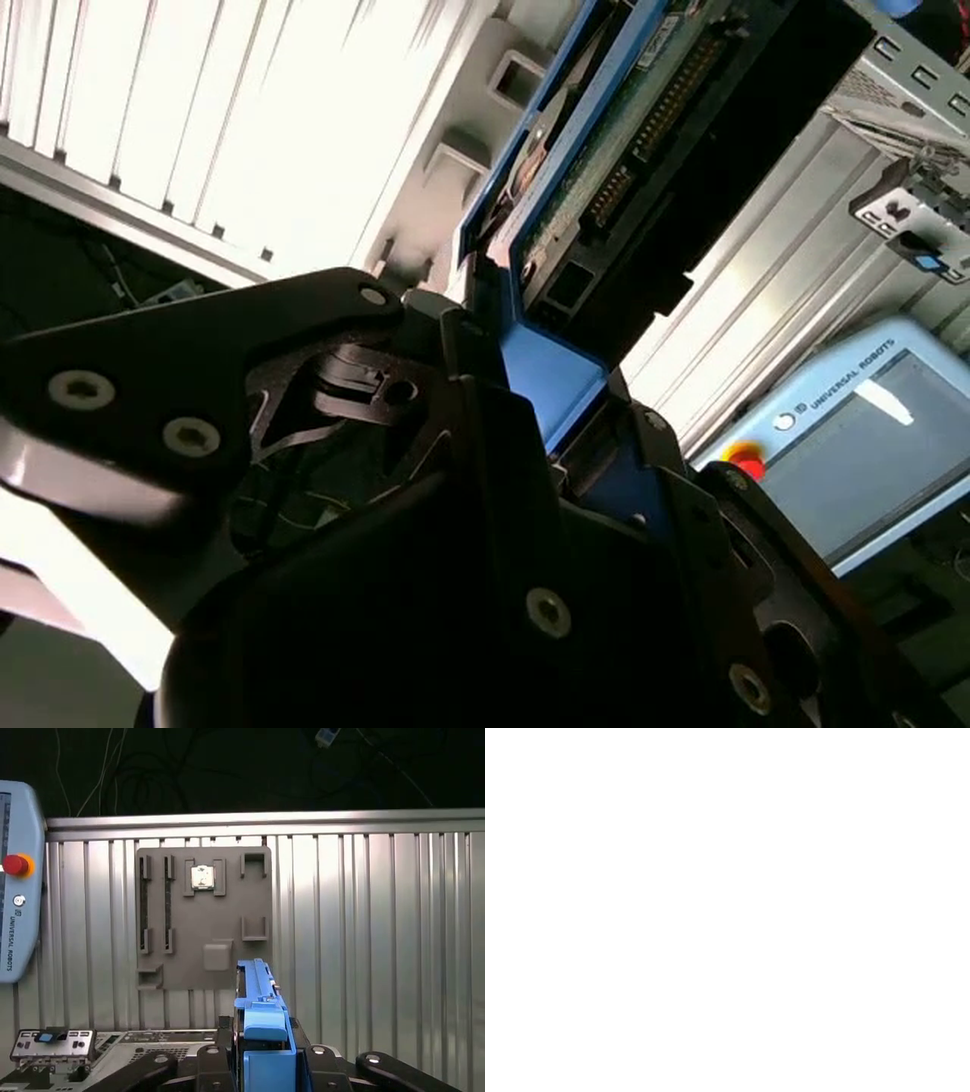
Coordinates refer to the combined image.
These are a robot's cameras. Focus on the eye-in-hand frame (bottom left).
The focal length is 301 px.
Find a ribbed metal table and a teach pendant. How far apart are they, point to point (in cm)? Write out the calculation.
Ribbed metal table: pixel (379, 926), depth ~ 47.0 cm
Teach pendant: pixel (15, 910), depth ~ 43.2 cm
Gap across the image ~ 54.7 cm
Depth gap = 47.0 - 43.2 = 3.8 cm
Straight-line distance = sqrt(gap across the image**2 + depth gap**2) = sqrt(54.7**2 + 3.8**2) = 54.8 cm
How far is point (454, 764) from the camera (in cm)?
131.4
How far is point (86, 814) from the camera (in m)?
1.308
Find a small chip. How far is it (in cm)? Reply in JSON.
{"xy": [202, 876], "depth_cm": 44.7}
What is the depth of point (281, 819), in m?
0.467
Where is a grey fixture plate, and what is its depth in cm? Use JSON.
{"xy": [204, 917], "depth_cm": 46.0}
